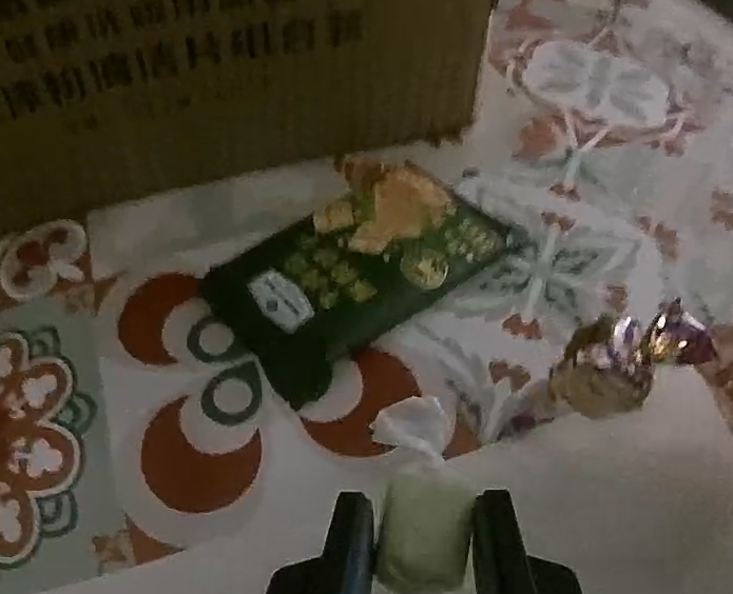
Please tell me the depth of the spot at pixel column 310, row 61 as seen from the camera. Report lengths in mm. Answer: I'd estimate 200 millimetres.
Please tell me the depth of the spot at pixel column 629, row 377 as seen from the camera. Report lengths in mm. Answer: I'd estimate 127 millimetres.
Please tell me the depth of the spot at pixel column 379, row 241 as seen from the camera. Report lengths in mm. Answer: I'd estimate 190 millimetres.
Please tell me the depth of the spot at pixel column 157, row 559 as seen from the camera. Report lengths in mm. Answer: I'd estimate 139 millimetres.
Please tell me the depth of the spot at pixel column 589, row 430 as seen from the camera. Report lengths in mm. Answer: I'd estimate 160 millimetres.
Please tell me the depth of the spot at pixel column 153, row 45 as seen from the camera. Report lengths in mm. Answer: I'd estimate 180 millimetres.
